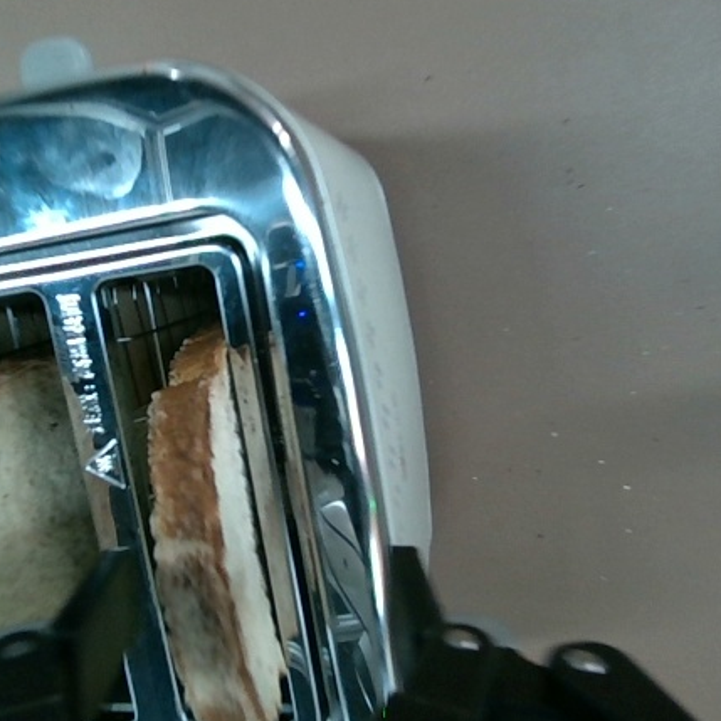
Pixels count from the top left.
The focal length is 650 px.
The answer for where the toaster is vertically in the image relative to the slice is up.
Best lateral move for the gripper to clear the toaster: right.
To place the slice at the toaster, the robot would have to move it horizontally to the left in the image.
